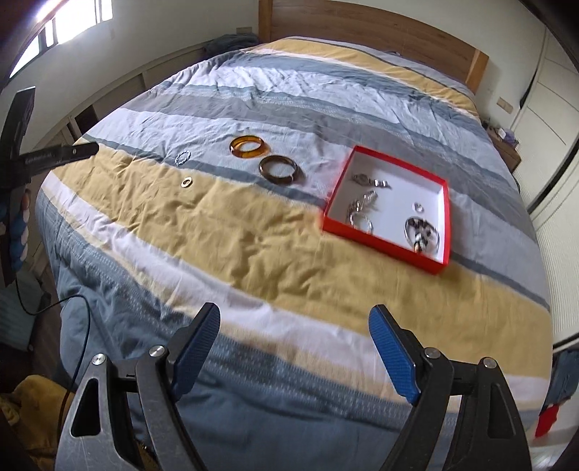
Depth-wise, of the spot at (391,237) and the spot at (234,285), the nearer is the spot at (234,285).
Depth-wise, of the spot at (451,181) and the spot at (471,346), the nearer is the spot at (471,346).
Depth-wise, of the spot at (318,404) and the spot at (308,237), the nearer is the spot at (318,404).
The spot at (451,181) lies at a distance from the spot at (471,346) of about 379 mm.
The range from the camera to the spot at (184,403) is 193 mm.
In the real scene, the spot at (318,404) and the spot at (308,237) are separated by 229 mm, point to point.
